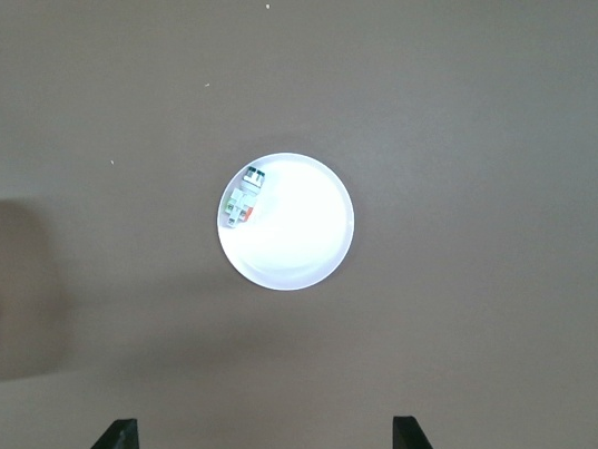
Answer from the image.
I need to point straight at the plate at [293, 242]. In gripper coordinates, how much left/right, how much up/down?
1.4 cm right, then 4.6 cm up

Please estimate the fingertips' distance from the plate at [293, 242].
Roughly 44.7 cm

